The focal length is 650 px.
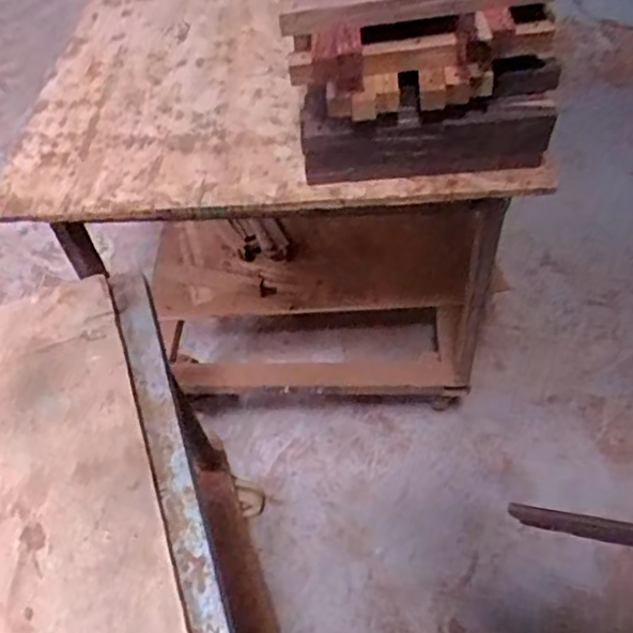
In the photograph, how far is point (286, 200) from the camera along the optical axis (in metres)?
0.913

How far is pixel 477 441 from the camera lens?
4.795 ft

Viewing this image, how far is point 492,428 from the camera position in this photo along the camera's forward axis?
147.6cm

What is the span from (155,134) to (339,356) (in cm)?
77.5

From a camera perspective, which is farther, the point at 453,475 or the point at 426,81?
the point at 453,475

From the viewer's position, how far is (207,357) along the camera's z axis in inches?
66.11

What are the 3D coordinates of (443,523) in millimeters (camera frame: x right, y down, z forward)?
(265, 433, 1362)

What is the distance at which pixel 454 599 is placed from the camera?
127.0 centimetres

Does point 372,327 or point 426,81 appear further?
point 372,327

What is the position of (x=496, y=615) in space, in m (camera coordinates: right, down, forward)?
(0.344, 0.571, 1.244)

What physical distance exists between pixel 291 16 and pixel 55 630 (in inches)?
27.44

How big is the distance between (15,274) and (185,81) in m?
0.979

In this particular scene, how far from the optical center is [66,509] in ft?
2.229

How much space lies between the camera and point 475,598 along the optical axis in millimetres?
1268

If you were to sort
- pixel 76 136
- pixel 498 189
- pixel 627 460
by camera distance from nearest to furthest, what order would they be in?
pixel 498 189, pixel 76 136, pixel 627 460

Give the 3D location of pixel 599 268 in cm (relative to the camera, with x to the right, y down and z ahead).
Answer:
(73.7, -12.4, 169.5)

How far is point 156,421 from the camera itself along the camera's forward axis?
0.754m

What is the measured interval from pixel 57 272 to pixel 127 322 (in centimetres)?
100.3

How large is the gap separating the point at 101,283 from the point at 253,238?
70.8 cm

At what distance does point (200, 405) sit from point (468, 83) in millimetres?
966

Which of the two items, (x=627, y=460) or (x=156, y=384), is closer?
(x=156, y=384)

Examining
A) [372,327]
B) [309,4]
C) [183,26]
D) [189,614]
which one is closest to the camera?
[189,614]

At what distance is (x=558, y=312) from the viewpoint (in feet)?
5.374
